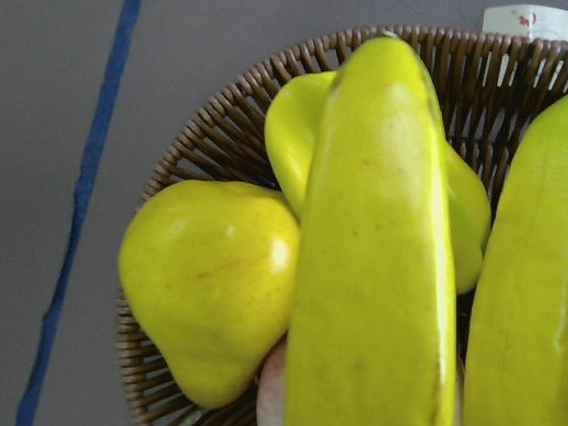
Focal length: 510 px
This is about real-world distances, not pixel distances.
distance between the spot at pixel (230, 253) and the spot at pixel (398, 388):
0.07 m
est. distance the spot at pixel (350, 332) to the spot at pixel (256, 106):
0.13 m
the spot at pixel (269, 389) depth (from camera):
0.17 m
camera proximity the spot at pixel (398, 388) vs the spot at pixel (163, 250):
The spot at pixel (398, 388)
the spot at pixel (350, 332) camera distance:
0.12 m
